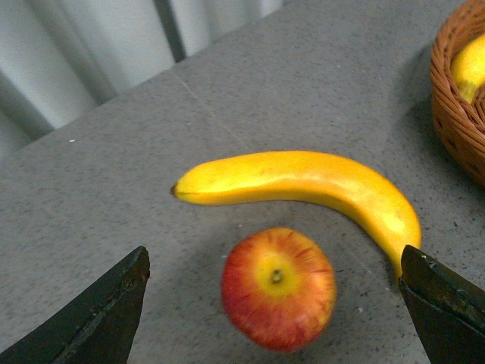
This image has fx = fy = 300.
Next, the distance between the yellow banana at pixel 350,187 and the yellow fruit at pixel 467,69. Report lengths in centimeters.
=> 15.9
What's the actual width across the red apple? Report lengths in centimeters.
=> 6.1
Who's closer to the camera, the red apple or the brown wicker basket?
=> red apple
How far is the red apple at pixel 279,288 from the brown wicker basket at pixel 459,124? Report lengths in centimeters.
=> 16.8
